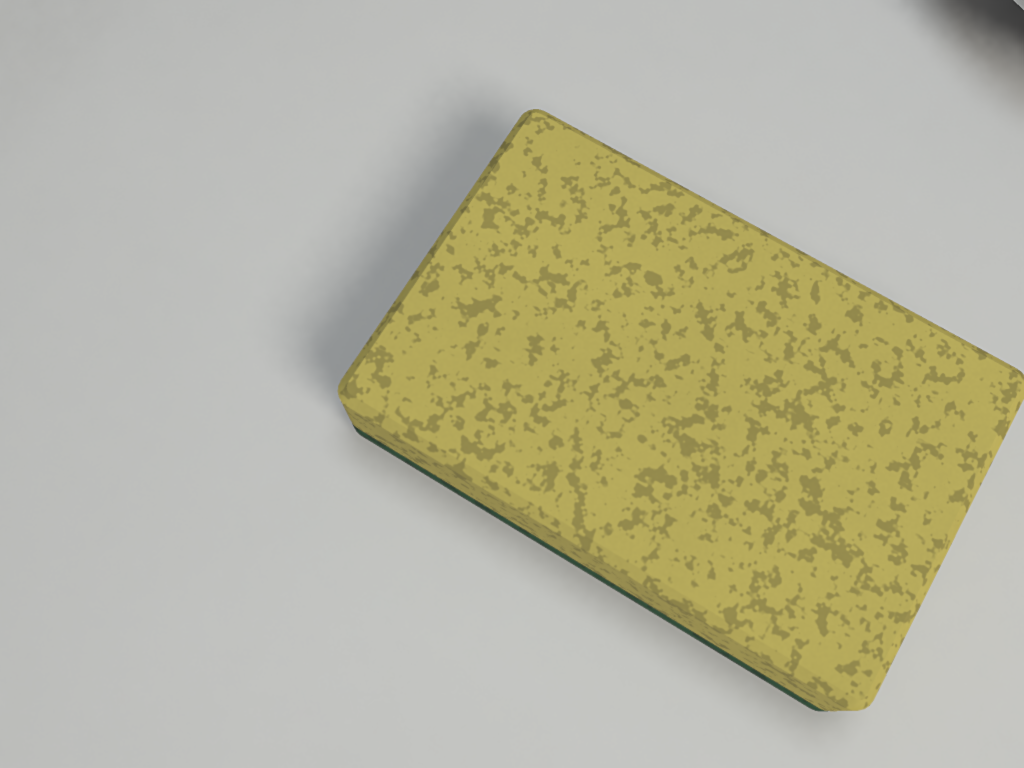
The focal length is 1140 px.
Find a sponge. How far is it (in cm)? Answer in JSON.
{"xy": [686, 410], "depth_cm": 21.6}
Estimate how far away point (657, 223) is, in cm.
22.7
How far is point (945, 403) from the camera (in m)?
0.217
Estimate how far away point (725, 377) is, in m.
0.218
